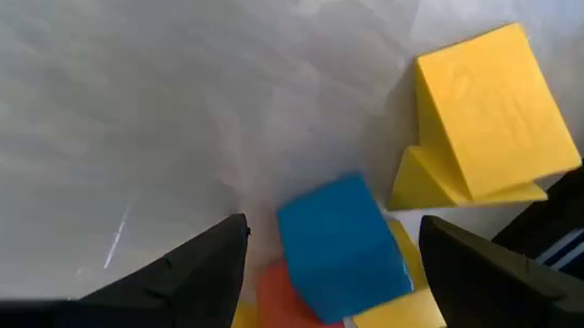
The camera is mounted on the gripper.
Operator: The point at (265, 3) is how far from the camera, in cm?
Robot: Around 8.2 cm.
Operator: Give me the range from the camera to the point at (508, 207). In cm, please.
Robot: Estimated at 14.0 cm.
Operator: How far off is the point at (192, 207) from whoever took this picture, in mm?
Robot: Close to 114 mm.
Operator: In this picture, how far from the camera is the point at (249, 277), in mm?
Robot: 139 mm.
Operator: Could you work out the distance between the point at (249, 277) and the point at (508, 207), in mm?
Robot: About 112 mm.
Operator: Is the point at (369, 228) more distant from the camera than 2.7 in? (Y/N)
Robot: Y
